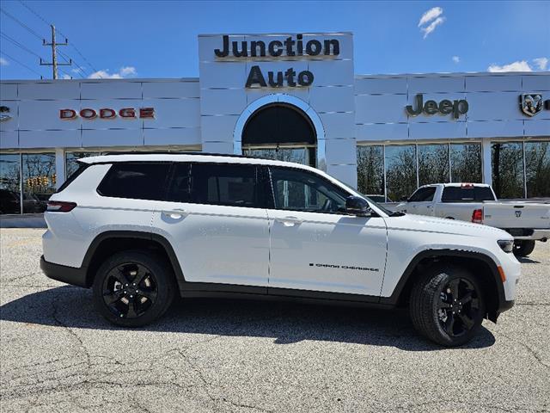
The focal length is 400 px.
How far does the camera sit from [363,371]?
342 centimetres

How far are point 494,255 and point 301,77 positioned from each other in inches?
487

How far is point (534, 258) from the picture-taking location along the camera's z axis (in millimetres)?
8922

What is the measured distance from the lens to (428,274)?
4.03m

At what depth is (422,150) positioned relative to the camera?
1680 centimetres

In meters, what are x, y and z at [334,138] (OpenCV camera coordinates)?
(2.27, -2.57, 15.16)

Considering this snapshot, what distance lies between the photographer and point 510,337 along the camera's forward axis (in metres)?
4.18

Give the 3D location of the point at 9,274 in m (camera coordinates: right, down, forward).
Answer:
(-4.63, 1.18, 6.97)

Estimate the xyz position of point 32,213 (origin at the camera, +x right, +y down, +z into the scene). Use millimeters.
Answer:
(-9941, 299, 16328)

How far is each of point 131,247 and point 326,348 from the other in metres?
2.38

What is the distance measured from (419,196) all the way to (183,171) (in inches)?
308

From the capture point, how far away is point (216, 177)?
441cm

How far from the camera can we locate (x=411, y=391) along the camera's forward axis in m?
3.11

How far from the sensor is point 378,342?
4008mm

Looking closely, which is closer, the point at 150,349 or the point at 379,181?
the point at 150,349

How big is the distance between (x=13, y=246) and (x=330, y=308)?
8.83 metres

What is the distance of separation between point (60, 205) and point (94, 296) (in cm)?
109

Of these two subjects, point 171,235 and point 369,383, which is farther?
point 171,235

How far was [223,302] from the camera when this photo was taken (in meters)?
5.24

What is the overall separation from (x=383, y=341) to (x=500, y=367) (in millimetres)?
1036

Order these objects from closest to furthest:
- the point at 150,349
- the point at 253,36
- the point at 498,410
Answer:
1. the point at 498,410
2. the point at 150,349
3. the point at 253,36

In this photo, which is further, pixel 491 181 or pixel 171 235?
pixel 491 181

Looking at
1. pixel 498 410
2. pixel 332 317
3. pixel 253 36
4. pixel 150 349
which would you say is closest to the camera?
pixel 498 410
